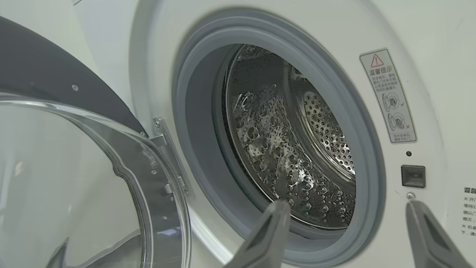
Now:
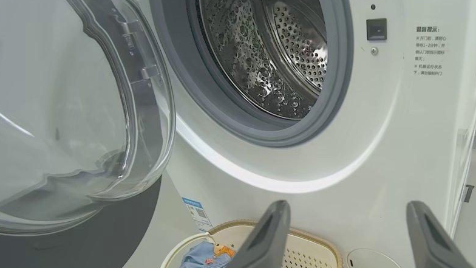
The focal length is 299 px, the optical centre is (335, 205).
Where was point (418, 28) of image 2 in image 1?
[466, 189]
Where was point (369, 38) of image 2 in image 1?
[404, 184]
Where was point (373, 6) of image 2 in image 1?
[408, 153]
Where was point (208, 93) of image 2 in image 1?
[231, 201]
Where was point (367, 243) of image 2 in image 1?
out of view
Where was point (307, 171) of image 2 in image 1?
out of view
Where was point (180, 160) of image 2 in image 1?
[203, 260]
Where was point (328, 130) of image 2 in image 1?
[356, 260]
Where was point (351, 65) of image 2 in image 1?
[383, 204]
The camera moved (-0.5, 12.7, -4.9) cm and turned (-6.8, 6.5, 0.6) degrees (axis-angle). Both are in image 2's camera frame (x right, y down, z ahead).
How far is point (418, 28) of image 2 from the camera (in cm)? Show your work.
Same point in image 1: (466, 189)
Lens distortion: small
With the camera's turn undone = (466, 189) rotated by (6.8, -6.5, -0.6) degrees = (428, 153)
Disparity in y = 153 - 28 = 125 px
Pixels from centre = 153 - 205 = -52 px
Depth = (focal length × move down - pixels from centre × move ahead) / disparity = (299 × 12.7 - (-52) × (-4.9)) / 125 = (3797.3 - 254.8) / 125 = 3542.5 / 125 = 28.3 cm
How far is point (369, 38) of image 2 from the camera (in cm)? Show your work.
Same point in image 1: (404, 184)
Lens distortion: small
With the camera's turn undone = (404, 184) rotated by (6.8, -6.5, -0.6) degrees = (369, 148)
Disparity in y = 148 - 38 = 110 px
Pixels from centre = 148 - 205 = -57 px
Depth = (focal length × move down - pixels from centre × move ahead) / disparity = (299 × 12.7 - (-57) × (-4.9)) / 110 = (3797.3 - 279.3) / 110 = 3518 / 110 = 32.0 cm
